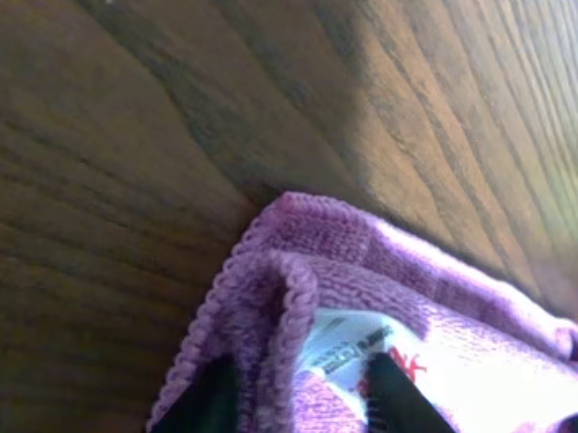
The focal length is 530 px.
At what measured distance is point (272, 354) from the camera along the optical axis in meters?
0.09

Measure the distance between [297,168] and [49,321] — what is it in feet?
0.17

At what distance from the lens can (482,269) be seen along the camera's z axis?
0.19 m

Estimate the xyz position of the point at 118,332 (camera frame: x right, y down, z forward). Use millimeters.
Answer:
(-27, 18, 84)

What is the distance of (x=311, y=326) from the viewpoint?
95 mm

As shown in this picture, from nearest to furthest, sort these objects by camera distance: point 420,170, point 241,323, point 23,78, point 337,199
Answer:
point 23,78
point 241,323
point 337,199
point 420,170

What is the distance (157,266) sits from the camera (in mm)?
86

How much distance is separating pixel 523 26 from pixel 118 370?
0.15 metres

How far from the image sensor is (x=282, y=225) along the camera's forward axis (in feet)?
0.32

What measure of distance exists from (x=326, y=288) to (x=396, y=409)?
29mm

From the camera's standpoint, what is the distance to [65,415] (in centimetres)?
8.2

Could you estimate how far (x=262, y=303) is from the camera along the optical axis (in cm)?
9.4

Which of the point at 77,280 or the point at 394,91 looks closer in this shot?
the point at 77,280

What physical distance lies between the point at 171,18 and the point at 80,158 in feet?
0.08

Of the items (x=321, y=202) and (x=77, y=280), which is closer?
(x=77, y=280)

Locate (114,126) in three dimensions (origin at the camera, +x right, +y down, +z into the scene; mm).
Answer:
(-24, -13, 74)

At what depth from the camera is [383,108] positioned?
0.12 m

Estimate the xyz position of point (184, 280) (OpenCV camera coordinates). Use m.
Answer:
(-0.018, 0.011, 0.091)

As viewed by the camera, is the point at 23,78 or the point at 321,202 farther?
the point at 321,202

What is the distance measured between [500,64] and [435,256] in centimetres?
6.3

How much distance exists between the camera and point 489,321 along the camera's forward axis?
17.6 cm

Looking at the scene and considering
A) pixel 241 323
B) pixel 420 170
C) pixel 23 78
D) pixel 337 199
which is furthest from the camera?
pixel 420 170
